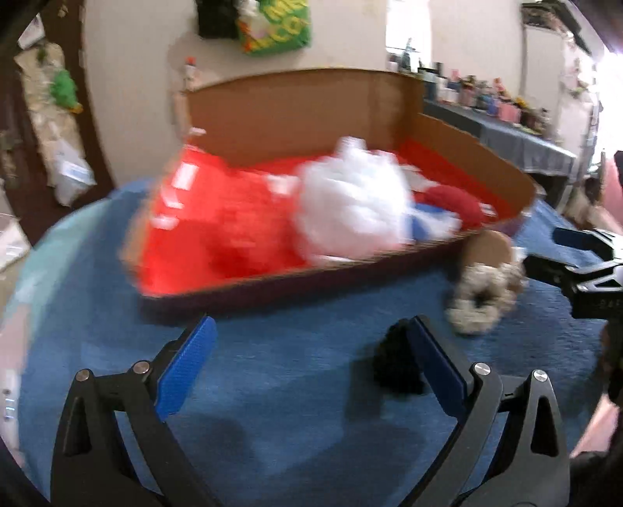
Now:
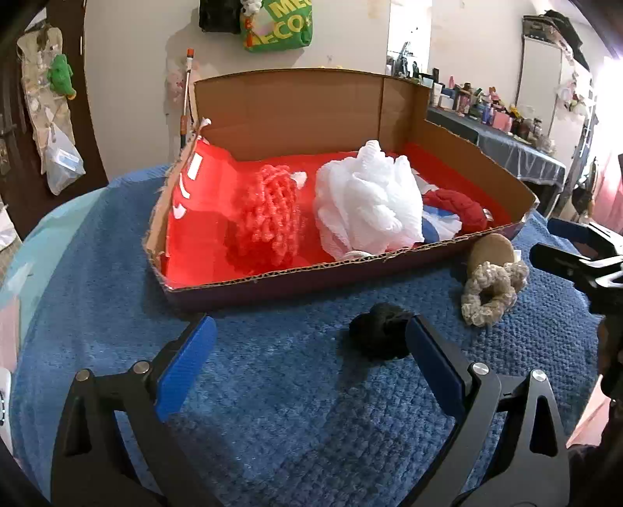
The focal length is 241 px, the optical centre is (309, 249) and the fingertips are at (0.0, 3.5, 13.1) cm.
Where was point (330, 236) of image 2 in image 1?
[309, 241]
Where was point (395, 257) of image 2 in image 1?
[378, 262]
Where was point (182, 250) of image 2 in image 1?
[167, 259]
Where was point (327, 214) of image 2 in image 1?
[307, 218]
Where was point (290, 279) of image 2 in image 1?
[272, 285]
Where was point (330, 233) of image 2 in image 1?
[308, 237]
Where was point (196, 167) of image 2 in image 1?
[186, 176]
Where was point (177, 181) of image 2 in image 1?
[159, 192]
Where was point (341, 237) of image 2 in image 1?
[318, 242]
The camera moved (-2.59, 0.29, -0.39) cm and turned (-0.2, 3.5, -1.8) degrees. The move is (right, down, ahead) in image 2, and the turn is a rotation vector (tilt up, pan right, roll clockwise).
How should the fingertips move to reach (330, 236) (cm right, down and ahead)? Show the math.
Same point in image 1: (309, 241)
Lens distortion: small
Corrected for the turn = (309, 241) rotated by (0.2, -3.5, 1.8) degrees = (295, 240)
Shift in x = 295 − 330 = -35 px
Pixels from centre = 295 − 309 = -14 px
Depth = (focal length × move right − pixels from centre × move ahead) / shift = (241 × (-2.59) − (-14) × (-0.39)) / (-35) = (-624.19 − 5.46) / (-35) = -629.65 / (-35) = 18.0 cm
Right of the camera = (x − centre x) × depth / focal length = (330 − 309) × 18.0 / 241 = 1.6 cm
Down from the camera = (y − centre y) × depth / focal length = (236 − 249) × 18.0 / 241 = -1.0 cm
Offset = (right, down, depth) − fingertips = (1.6, -1.0, 18.0) − (0.0, 3.5, 13.1) = (1.6, -4.5, 4.9) cm
Is that point where the fingertips would close? no
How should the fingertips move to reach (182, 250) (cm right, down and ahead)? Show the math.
Same point in image 1: (167, 259)
Lens distortion: too large to triangulate
Estimated depth ≈ 15.9 cm
Right of the camera ≈ -9.3 cm
Down from the camera ≈ 0.1 cm
Offset = (right, down, depth) − fingertips = (-9.3, 0.1, 15.9) − (0.0, 3.5, 13.1) = (-9.3, -3.4, 2.8) cm
Is that point where the fingertips would close? no
